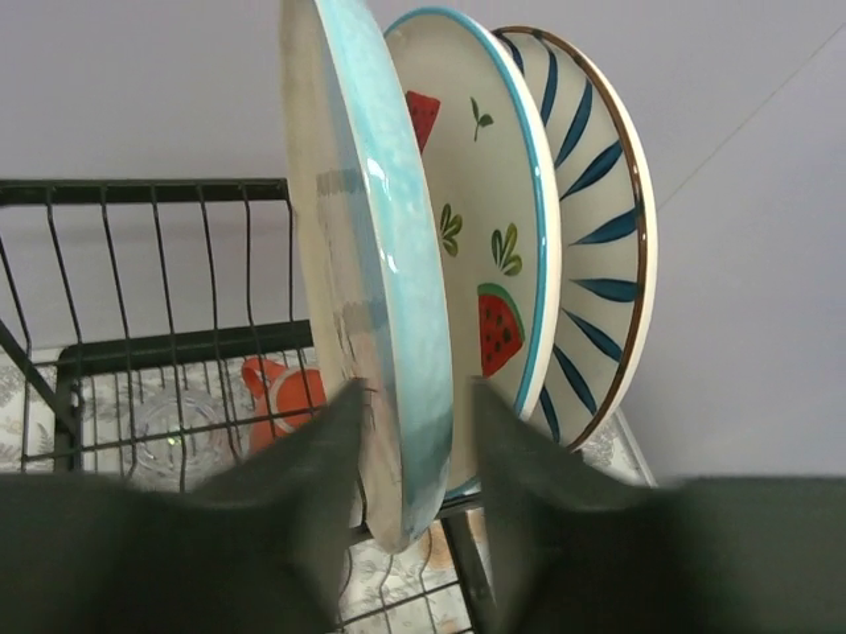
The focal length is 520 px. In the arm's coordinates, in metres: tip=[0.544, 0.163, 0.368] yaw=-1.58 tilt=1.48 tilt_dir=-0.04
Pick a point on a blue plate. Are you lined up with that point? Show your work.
Blue plate: at (339, 78)
Going straight down, the gripper lands at: (418, 389)
Error right in the picture: about -0.036 m
Error up in the picture: about 0.042 m
Picture right, in the arm's axes = (cos(yaw), sin(yaw)) = (cos(-1.58), sin(-1.58)) = (-0.009, -1.000)
Picture up, in the arm's axes = (-sin(yaw), cos(yaw)) = (1.000, -0.009)
Move = error right * picture right + error up * picture up = -0.036 * (-0.009, -1.000) + 0.042 * (1.000, -0.009) = (0.042, 0.036) m
New position = tip + move = (0.544, 0.163) + (0.042, 0.036) = (0.586, 0.199) m
Length of the move = sqrt(0.042^2 + 0.036^2) = 0.055 m
Lined up (within 0.02 m)? 0.055 >= 0.02, so no
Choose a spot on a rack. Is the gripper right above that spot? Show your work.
Rack: at (69, 429)
Going straight down, the gripper lands at: (418, 389)
Error right in the picture: about -0.191 m
Error up in the picture: about 0.080 m, ignoring height (the point only appears below the landing spot because of the viewpoint)
Picture right, in the arm's axes = (cos(yaw), sin(yaw)) = (cos(-1.58), sin(-1.58)) = (-0.009, -1.000)
Picture up, in the arm's axes = (-sin(yaw), cos(yaw)) = (1.000, -0.009)
Move = error right * picture right + error up * picture up = -0.191 * (-0.009, -1.000) + 0.080 * (1.000, -0.009) = (0.082, 0.190) m
New position = tip + move = (0.544, 0.163) + (0.082, 0.190) = (0.626, 0.353) m
Length of the move = sqrt(0.082^2 + 0.190^2) = 0.207 m
Lined up (within 0.02 m)? 0.207 >= 0.02, so no
